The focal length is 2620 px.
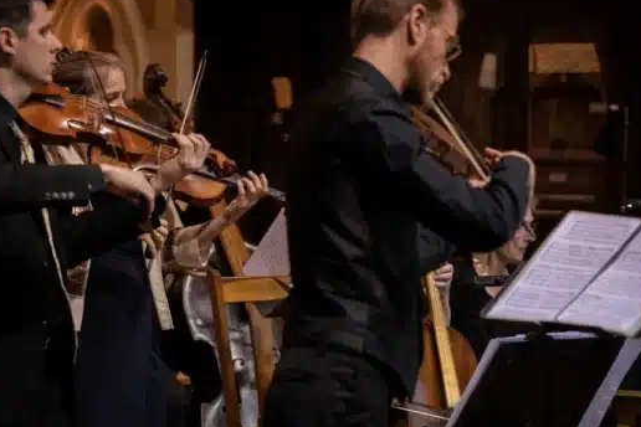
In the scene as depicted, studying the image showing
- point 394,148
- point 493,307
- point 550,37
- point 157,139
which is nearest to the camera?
point 394,148

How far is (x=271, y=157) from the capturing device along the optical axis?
1121cm

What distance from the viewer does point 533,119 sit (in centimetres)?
1166

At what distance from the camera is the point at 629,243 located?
15.6 feet

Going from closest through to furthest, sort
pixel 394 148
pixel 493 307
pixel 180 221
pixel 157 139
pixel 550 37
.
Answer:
pixel 394 148
pixel 493 307
pixel 157 139
pixel 180 221
pixel 550 37

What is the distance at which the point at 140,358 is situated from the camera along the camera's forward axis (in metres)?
6.54

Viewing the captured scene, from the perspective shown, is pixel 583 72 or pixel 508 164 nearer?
pixel 508 164

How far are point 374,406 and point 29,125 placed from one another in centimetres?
211

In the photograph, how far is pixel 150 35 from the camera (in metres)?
12.7

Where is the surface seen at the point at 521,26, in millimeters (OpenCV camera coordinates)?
(868, -809, 11355)

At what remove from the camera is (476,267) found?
796 cm

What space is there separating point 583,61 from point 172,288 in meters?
3.93

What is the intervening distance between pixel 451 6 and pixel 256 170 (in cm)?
710

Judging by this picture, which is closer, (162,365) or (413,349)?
(413,349)

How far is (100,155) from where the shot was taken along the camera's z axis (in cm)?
687

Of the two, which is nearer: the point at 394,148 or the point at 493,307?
the point at 394,148

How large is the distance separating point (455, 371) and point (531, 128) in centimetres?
545

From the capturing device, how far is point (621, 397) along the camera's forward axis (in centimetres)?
768

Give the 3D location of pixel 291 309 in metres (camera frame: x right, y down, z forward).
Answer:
(-0.05, 0.15, 4.12)

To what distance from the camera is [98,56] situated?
7125mm

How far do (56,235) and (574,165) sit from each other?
22.3ft

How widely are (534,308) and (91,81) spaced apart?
2.34m

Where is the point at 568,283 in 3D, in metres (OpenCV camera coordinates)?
(0.45, 0.13, 4.74)
